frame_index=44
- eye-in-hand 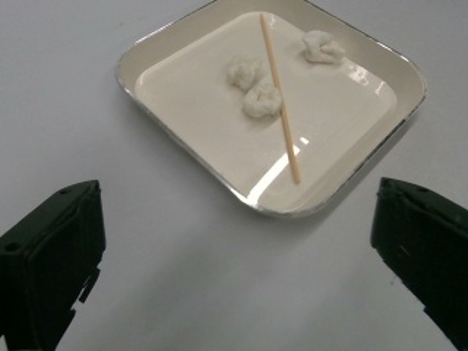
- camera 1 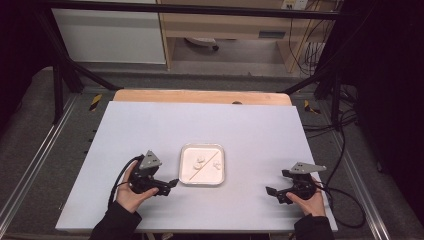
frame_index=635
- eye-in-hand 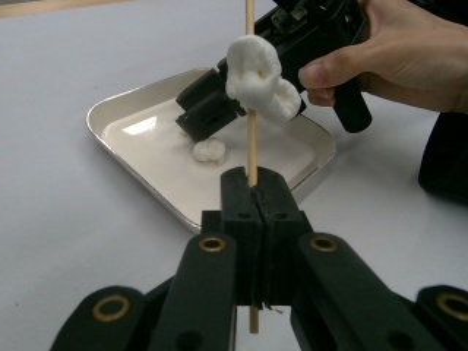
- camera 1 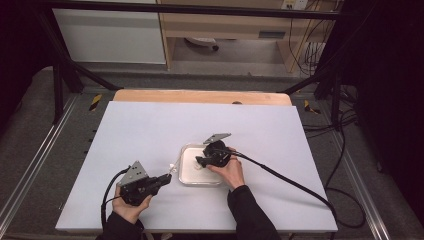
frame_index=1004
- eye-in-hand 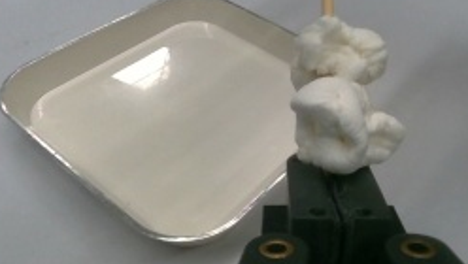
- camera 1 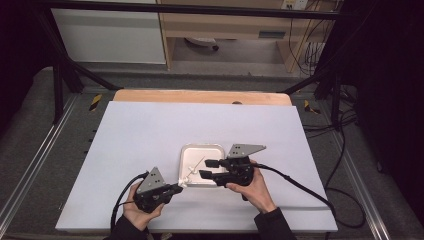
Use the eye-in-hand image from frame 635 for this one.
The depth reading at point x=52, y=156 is 21.2 cm.
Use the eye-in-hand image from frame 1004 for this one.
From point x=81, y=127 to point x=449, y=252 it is 19.9 cm.
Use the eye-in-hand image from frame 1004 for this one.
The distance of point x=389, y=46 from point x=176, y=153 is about 17.0 cm.
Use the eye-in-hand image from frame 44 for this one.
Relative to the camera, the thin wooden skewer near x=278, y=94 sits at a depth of 19.3 cm.
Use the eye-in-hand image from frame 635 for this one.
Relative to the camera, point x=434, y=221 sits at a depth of 23.9 cm.
